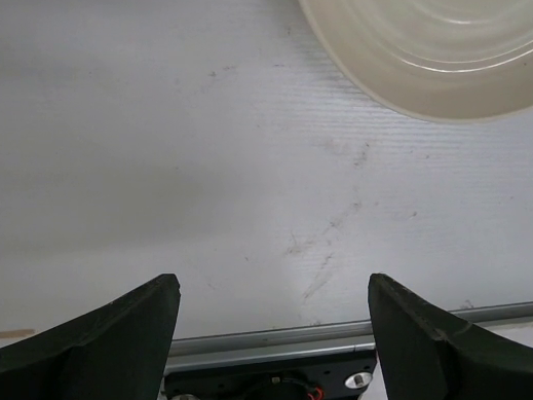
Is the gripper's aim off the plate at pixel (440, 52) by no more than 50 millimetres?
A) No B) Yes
A

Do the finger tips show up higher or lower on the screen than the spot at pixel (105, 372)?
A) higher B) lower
A

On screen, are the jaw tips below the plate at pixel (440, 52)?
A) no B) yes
B

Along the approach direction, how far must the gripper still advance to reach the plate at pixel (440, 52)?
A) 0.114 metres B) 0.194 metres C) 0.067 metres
A

